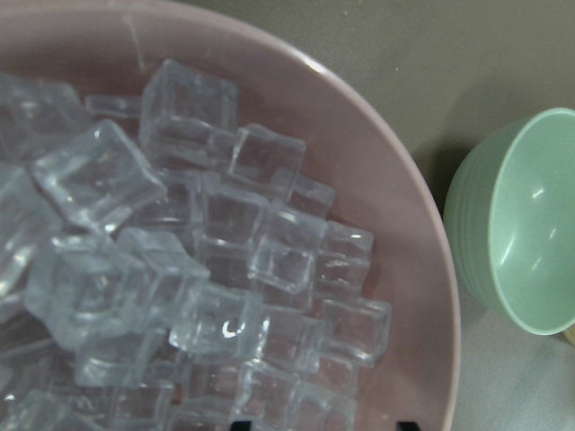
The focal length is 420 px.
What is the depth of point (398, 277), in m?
0.159
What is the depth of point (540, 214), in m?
0.300
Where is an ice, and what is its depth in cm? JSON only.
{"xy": [99, 179], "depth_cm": 11.3}
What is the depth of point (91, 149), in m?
0.111
